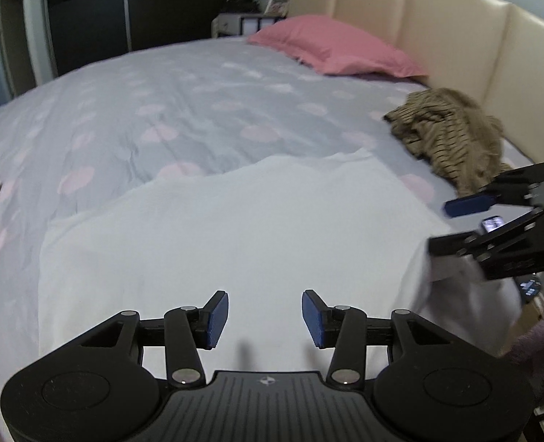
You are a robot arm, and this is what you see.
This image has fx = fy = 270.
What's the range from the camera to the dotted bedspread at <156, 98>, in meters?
0.578 meters
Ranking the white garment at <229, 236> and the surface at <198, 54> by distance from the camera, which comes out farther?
the surface at <198, 54>
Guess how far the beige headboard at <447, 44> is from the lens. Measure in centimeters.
71.4 centimeters
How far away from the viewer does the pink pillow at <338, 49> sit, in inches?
32.3 inches
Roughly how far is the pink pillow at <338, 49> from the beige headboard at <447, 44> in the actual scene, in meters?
0.452 meters
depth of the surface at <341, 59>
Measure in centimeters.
79.3 centimeters
